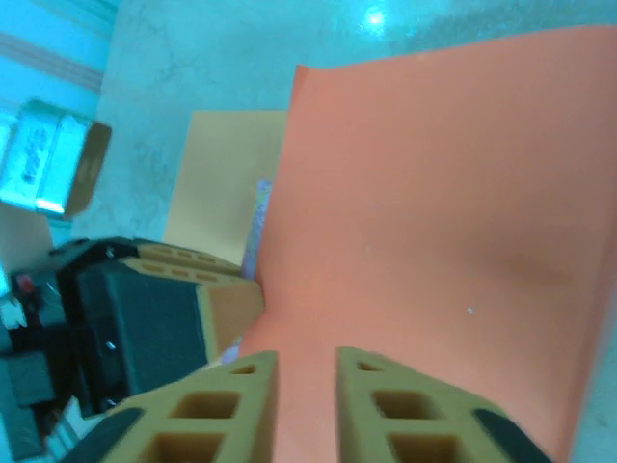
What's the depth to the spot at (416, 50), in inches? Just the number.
9.0

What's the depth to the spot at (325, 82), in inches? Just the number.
6.9

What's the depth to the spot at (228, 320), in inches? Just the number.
6.5

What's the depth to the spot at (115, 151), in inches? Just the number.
19.5

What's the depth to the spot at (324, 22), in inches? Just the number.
11.0

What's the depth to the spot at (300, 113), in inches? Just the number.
7.2

